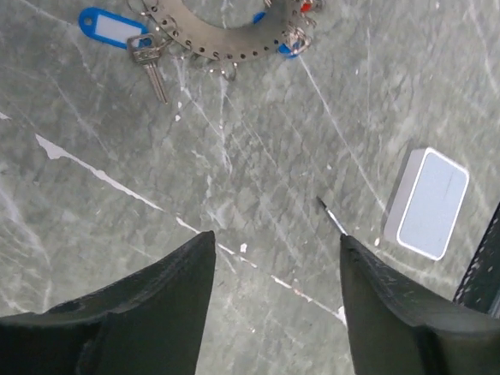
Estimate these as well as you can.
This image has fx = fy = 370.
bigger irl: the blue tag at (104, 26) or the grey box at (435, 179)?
The grey box.
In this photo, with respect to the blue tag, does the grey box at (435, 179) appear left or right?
Right.
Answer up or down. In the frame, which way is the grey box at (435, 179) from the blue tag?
Down.
